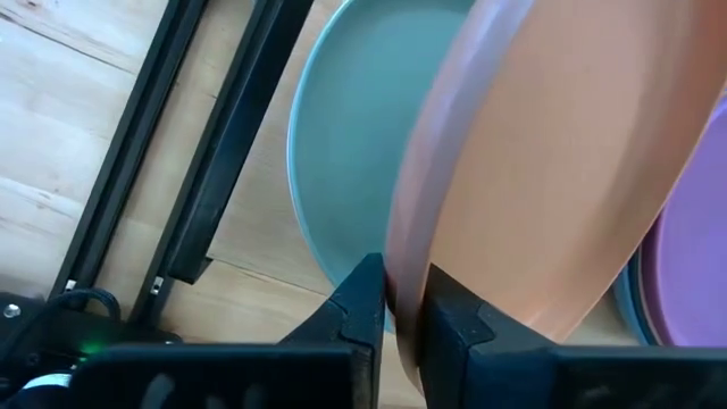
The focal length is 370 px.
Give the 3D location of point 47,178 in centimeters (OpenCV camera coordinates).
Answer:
(-24.0, -2.2, 27.4)

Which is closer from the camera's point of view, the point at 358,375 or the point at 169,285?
the point at 358,375

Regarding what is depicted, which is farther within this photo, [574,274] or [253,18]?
[253,18]

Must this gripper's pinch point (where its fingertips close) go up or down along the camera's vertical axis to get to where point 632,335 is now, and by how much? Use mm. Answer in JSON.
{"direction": "down", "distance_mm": 70}

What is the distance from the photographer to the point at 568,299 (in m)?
0.18

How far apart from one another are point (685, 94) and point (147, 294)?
1.167 ft

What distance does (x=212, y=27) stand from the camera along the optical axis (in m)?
0.29

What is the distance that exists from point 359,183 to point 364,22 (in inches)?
3.01

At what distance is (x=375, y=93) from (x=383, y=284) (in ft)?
0.40

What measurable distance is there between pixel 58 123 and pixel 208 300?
0.18m

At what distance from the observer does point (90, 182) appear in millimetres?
281

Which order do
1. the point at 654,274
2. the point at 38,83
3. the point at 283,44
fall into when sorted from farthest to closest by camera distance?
the point at 38,83 > the point at 654,274 > the point at 283,44

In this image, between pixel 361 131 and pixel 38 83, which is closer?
pixel 361 131

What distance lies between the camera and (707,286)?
0.22 m

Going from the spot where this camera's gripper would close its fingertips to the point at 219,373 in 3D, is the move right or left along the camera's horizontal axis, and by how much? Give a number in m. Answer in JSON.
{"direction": "left", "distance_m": 0.024}

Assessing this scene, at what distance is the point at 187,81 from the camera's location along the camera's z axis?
11.51 inches

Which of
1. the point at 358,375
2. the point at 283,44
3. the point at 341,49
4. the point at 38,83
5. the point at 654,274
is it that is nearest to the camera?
the point at 358,375

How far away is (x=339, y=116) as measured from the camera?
6.84 inches

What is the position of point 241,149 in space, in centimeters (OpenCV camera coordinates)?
(-4.9, -2.3, 14.5)

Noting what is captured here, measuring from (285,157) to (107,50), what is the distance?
0.21 metres

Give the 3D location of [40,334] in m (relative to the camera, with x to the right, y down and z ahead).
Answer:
(-0.237, 0.093, 0.266)

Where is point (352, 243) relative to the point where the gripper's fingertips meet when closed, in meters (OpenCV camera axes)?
(-0.016, -0.002, 0.068)

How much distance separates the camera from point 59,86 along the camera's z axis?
27.1cm

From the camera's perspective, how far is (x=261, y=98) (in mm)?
146

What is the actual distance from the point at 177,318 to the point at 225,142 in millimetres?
232

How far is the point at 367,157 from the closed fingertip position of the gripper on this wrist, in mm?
84

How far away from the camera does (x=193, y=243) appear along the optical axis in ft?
0.47
